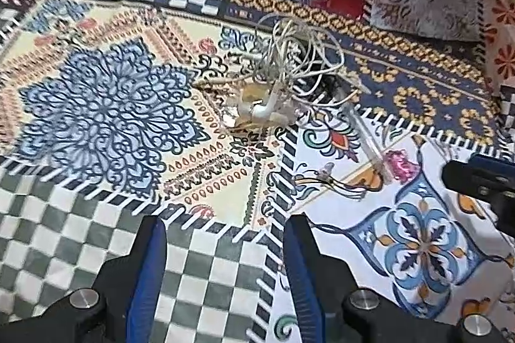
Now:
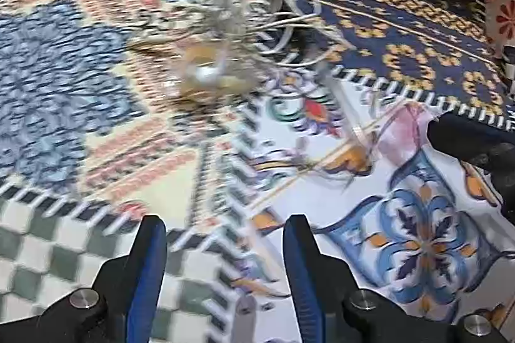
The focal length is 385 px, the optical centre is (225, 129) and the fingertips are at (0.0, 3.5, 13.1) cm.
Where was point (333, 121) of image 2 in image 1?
[352, 148]
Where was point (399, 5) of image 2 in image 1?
[409, 52]
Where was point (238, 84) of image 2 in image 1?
[281, 118]
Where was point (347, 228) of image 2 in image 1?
[362, 230]
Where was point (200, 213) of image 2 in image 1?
[253, 215]
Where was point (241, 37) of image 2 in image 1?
[283, 81]
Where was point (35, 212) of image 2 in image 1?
[123, 212]
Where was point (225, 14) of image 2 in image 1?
[271, 62]
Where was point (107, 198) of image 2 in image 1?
[182, 202]
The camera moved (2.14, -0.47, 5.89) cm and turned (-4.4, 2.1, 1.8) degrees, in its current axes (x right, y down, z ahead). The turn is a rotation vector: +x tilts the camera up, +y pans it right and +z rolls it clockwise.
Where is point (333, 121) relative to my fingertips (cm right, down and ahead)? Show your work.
Match in image 1: (352, 148)
Lens distortion: small
With the camera's turn undone = (352, 148) rotated by (4.4, -2.1, -1.8) degrees = (337, 115)
Disparity in y = 115 - 121 = -6 px, too small to triangulate
Depth ≈ 20.9 cm
Right of the camera ≈ 6.0 cm
Down from the camera ≈ -0.5 cm
From the fingertips = (right, down, depth) - fingertips = (6.0, -0.5, 20.9) - (0.0, 3.5, 13.1) = (6.0, -4.0, 7.8) cm
Would the fingertips close on that exact spot? no
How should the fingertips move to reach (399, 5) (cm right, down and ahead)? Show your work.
Match in image 1: (409, 52)
Lens distortion: too large to triangulate
Depth ≈ 27.8 cm
Right of the camera ≈ 14.1 cm
Down from the camera ≈ -10.1 cm
From the fingertips = (right, down, depth) - fingertips = (14.1, -10.1, 27.8) - (0.0, 3.5, 13.1) = (14.1, -13.6, 14.7) cm
Would the fingertips close on that exact spot? no
